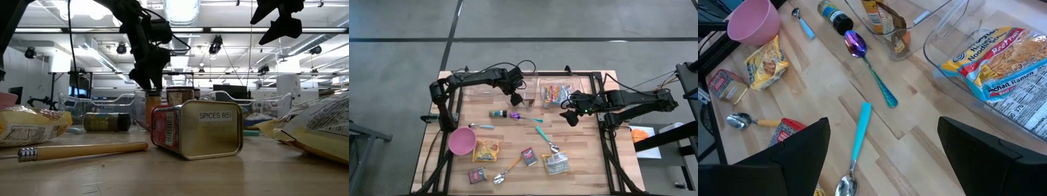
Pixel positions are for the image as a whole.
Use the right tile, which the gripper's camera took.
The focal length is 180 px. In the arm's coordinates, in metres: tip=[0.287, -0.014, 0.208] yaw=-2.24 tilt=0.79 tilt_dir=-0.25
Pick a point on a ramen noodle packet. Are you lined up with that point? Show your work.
Ramen noodle packet: at (1000, 60)
Going straight down, the gripper lands at: (927, 148)
Error right in the image ≈ 0.116 m
Error up in the image ≈ 0.112 m
Image right, in the arm's axes = (cos(yaw), sin(yaw)) = (cos(-2.24), sin(-2.24)) = (-0.620, -0.784)
Image up, in the arm's axes = (-sin(yaw), cos(yaw)) = (0.784, -0.620)
Move = error right * image right + error up * image up = 0.116 * (-0.620, -0.784) + 0.112 * (0.784, -0.620) = (0.016, -0.160) m
Target = tip + move = (0.287, -0.014) + (0.016, -0.160) = (0.303, -0.174) m
Distance to move = sqrt(0.016^2 + (-0.160)^2) = 0.161 m
Lined up (within 0.02 m)? 0.161 >= 0.02, so no
